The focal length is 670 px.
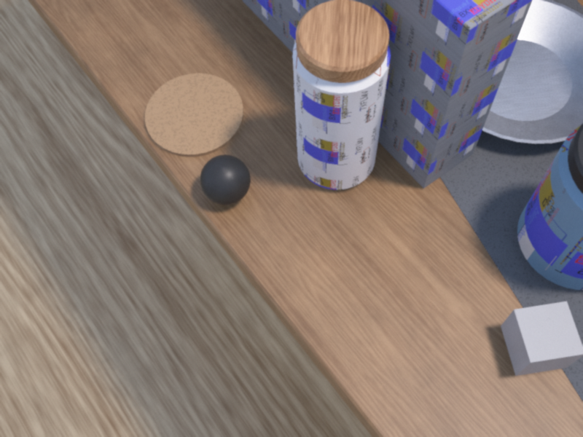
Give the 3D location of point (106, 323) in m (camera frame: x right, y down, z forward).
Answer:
(-0.314, 0.178, 1.139)

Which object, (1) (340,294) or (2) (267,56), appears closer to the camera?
(1) (340,294)

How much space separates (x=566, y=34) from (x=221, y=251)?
0.736 meters

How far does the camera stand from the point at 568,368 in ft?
1.559

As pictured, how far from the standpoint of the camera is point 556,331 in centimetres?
45.0

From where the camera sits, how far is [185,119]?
57.8 cm

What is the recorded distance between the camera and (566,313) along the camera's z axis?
45.5 cm

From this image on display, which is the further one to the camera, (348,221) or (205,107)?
(205,107)

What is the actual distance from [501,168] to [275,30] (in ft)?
0.776

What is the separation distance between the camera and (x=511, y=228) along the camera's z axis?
1.723 feet

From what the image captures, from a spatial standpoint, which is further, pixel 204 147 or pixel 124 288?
pixel 124 288

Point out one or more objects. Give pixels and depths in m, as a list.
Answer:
- jar (339, 91): 0.426 m
- coaster (194, 115): 0.579 m
- ball (225, 179): 0.511 m
- cube (541, 338): 0.448 m

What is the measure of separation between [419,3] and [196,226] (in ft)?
2.823

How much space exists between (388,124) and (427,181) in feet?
0.180

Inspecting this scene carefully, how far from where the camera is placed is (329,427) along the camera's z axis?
1051 mm

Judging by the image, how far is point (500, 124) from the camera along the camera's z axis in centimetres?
55.5

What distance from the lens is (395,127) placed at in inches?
20.58

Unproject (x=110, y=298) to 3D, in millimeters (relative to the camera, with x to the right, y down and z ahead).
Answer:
(-312, 139, 1159)
